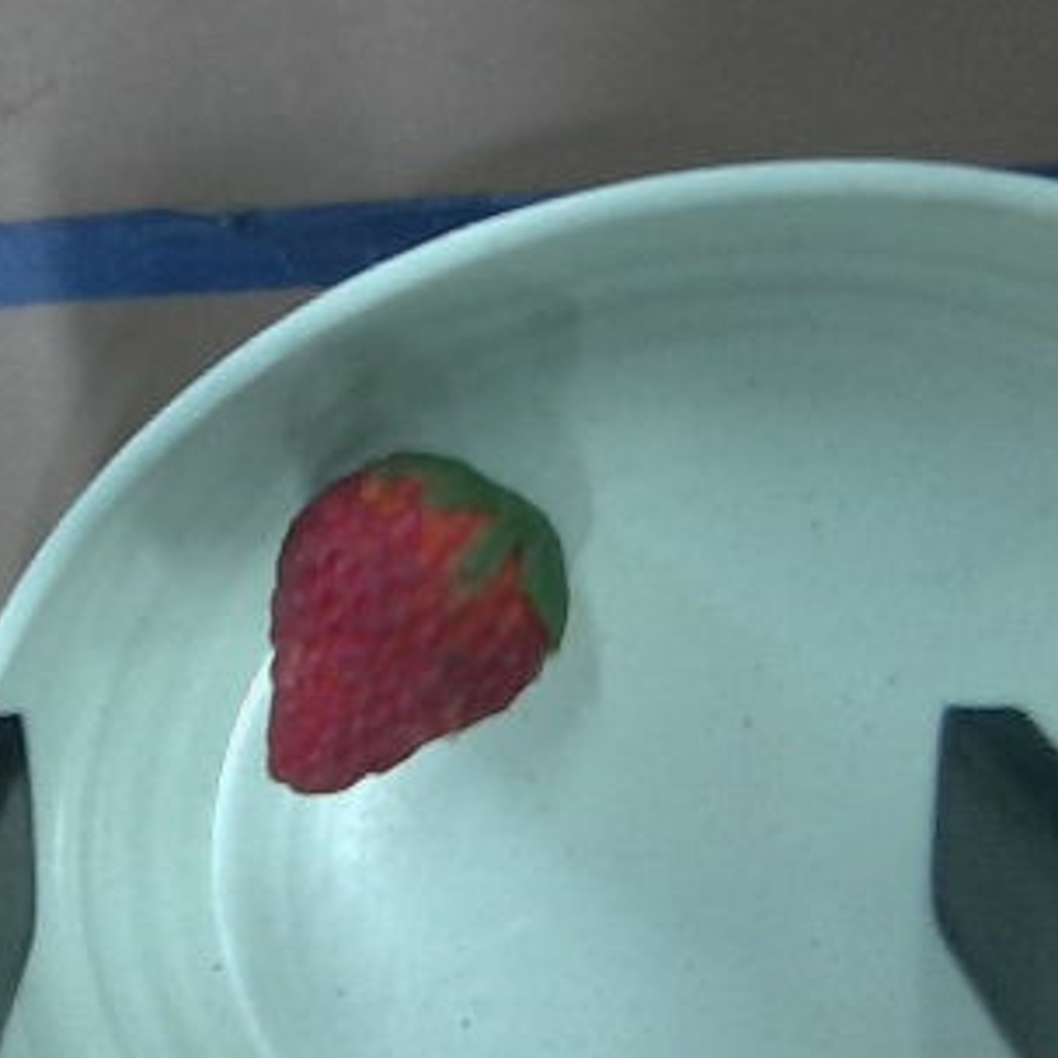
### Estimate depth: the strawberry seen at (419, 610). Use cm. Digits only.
17.8

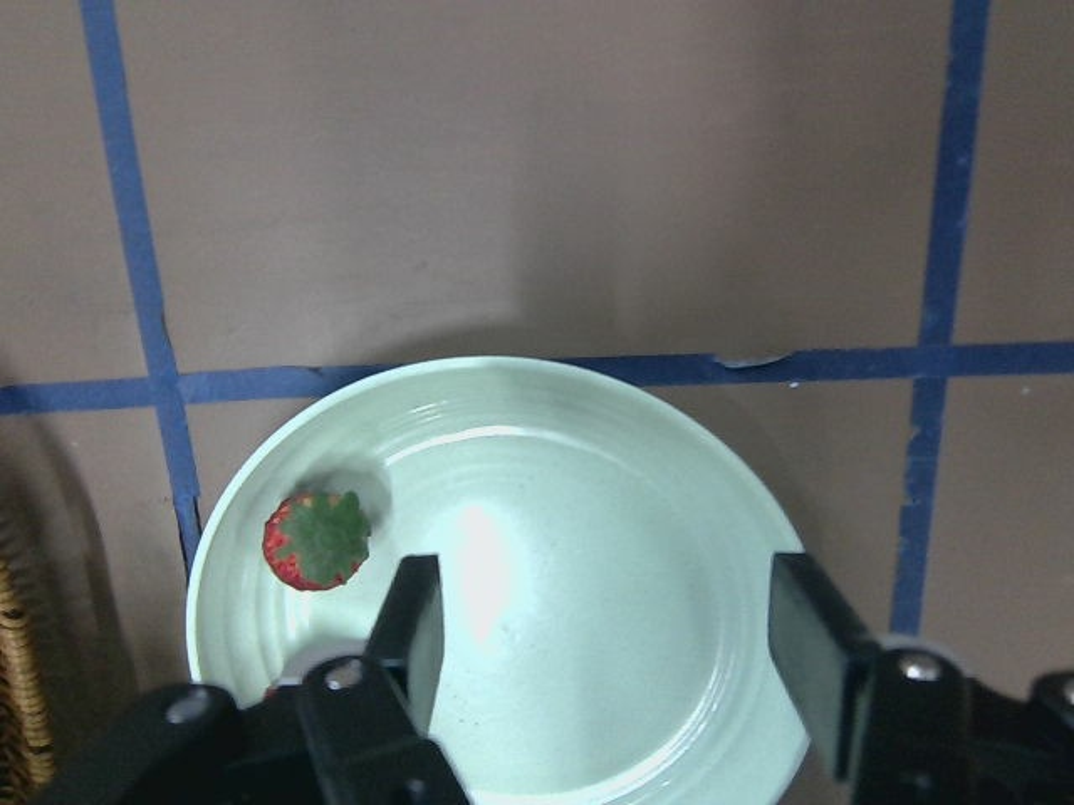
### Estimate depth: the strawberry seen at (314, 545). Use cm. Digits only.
22.4

